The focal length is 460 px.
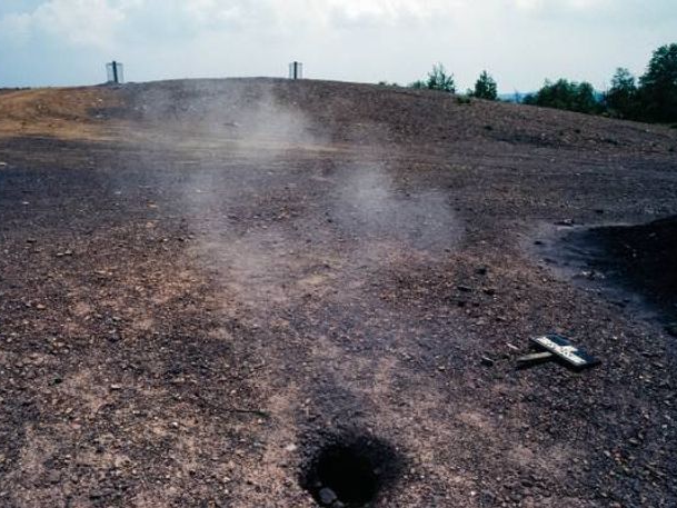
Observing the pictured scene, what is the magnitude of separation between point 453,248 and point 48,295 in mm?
4582

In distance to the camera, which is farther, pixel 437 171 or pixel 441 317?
pixel 437 171

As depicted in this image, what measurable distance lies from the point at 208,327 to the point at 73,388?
113cm

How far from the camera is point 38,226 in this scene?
5.87 metres

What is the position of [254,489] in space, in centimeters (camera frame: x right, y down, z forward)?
(-46, 127, 248)

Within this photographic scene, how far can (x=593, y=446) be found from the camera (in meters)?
2.96

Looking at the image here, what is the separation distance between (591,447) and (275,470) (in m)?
1.94

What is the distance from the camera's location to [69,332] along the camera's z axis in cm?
366

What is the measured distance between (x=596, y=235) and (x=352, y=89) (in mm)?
14836

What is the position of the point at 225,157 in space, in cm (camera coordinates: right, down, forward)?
(-269, -229, 1080)

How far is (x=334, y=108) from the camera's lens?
17.0 metres

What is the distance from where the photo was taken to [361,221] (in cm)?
680

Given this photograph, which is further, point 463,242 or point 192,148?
point 192,148

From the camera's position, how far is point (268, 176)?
30.1ft

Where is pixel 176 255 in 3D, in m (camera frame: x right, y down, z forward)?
(-1.89, 0.01, 5.26)

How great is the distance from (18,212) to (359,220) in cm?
490

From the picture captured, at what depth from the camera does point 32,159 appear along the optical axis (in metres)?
9.57

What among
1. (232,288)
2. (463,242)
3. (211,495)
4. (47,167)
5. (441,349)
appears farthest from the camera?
(47,167)

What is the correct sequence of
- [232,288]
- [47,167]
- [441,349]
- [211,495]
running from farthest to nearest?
[47,167] → [232,288] → [441,349] → [211,495]

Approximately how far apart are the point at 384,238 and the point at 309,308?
85.2 inches

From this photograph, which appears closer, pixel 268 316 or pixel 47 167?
pixel 268 316

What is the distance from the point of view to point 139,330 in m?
3.78

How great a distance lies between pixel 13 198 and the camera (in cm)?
695
